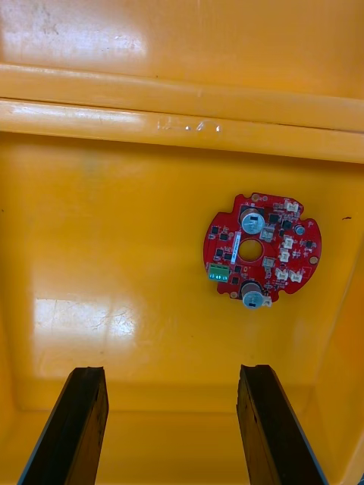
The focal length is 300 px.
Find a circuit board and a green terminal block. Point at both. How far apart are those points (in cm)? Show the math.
Circuit board: at (290, 251), depth ~ 23.0 cm
Green terminal block: at (214, 271), depth ~ 23.5 cm
Difference across the image ~ 6.0 cm
Depth difference = 23.5 - 23.0 = 0.5 cm
Straight-line distance = sqrt(difference across the image**2 + depth difference**2) = sqrt(6.0**2 + 0.5**2) = 6.0 cm
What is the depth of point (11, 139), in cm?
20.4
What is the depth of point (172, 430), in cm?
29.7
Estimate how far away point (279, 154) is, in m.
0.155
